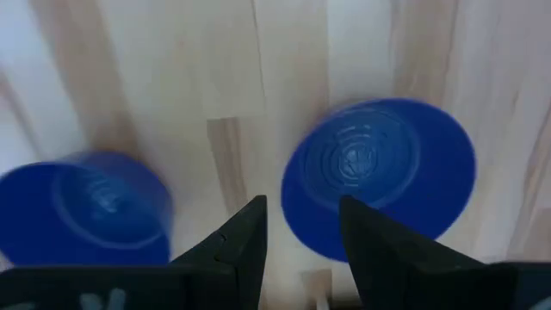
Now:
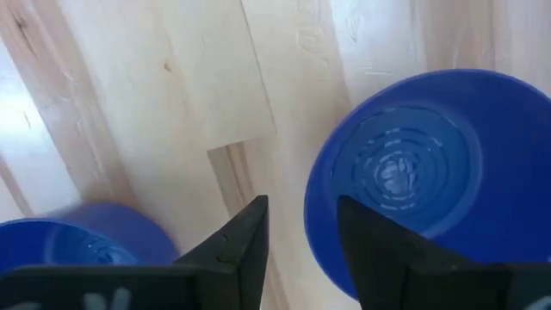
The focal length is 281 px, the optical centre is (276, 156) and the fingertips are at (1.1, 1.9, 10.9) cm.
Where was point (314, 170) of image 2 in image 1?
[294, 153]
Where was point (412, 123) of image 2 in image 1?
[374, 128]
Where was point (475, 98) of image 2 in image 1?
[423, 122]
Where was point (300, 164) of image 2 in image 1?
[284, 146]
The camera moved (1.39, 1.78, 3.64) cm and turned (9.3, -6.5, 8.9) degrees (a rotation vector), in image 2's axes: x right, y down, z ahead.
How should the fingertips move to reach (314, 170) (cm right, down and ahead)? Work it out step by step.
Match in image 1: (294, 153)
Lens distortion: small
With the camera's turn undone = (294, 153) rotated by (-9.3, 6.5, -8.9) degrees = (330, 194)
Disparity in y = 194 − 170 = 24 px
Pixels from centre = 194 − 156 = 38 px
Depth = (focal length × move down − pixels from centre × move ahead) ÷ disparity = (281 × 1.78 − 38 × 3.64) ÷ 24 = (500.18 − 138.32) ÷ 24 = 361.86 ÷ 24 = 15.1 cm
Right of the camera = (x − centre x) × depth ÷ focal length = (314 − 276) × 15.1 ÷ 281 = 2.0 cm
Down from the camera = (y − centre y) × depth ÷ focal length = (170 − 156) × 15.1 ÷ 281 = 0.8 cm
From the fingertips = (right, down, depth) − fingertips = (2.0, 0.8, 15.1) − (1.1, 1.9, 10.9) = (0.9, -1.1, 4.2) cm
Is that point where the fingertips would close? no
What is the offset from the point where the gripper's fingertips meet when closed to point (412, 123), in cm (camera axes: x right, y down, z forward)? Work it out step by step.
Match in image 1: (374, 128)
Lens distortion: small
With the camera's turn undone = (374, 128) rotated by (-9.3, 6.5, -8.9) degrees = (408, 155)
Disparity in y = 155 − 123 = 32 px
Pixels from centre = 155 − 156 = -1 px
Depth = (focal length × move down − pixels from centre × move ahead) ÷ disparity = (281 × 1.78 − (-1) × 3.64) ÷ 32 = (500.18 − (-3.64)) ÷ 32 = 503.82 ÷ 32 = 15.7 cm
Right of the camera = (x − centre x) × depth ÷ focal length = (412 − 276) × 15.7 ÷ 281 = 7.6 cm
Down from the camera = (y − centre y) × depth ÷ focal length = (123 − 156) × 15.7 ÷ 281 = -1.8 cm
From the fingertips = (right, down, depth) − fingertips = (7.6, -1.8, 15.7) − (1.1, 1.9, 10.9) = (6.5, -3.7, 4.8) cm
Is that point where the fingertips would close? no
